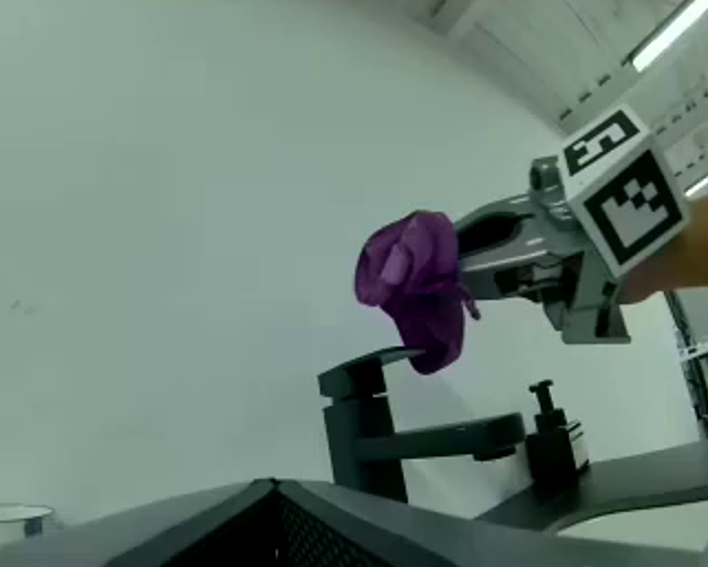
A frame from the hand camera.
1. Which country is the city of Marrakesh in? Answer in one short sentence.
Marrakesh is in Morocco.
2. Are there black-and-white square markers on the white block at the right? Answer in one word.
Yes
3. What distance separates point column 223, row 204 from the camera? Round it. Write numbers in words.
fourteen inches
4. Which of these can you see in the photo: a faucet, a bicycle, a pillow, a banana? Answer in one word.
Faucet
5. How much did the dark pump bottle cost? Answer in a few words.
Can't tell from a photo.
